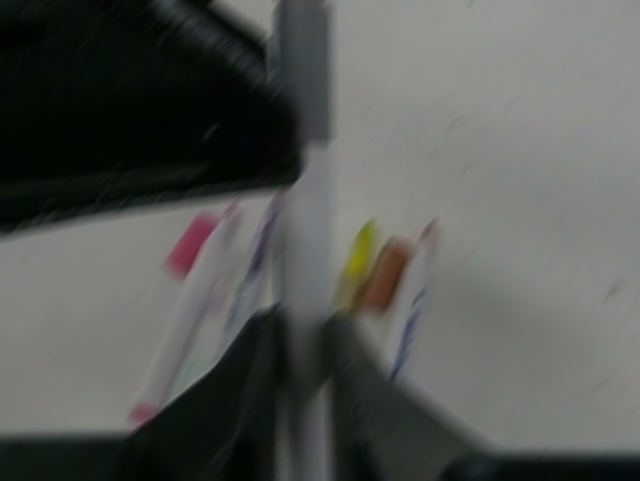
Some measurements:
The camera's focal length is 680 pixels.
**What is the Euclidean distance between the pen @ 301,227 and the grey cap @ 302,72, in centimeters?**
3 cm.

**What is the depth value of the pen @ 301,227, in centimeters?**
14 cm.

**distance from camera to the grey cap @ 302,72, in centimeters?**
14 cm.

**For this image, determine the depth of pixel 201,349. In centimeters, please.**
32 cm.

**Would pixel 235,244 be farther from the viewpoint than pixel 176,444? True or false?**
True.

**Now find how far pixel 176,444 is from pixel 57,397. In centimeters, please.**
29 cm.

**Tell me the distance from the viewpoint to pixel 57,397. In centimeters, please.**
34 cm.

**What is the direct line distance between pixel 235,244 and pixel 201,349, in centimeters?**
5 cm.

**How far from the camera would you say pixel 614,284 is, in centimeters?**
26 cm.

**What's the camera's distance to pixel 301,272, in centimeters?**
14 cm.

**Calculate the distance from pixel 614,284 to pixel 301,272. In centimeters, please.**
17 cm.

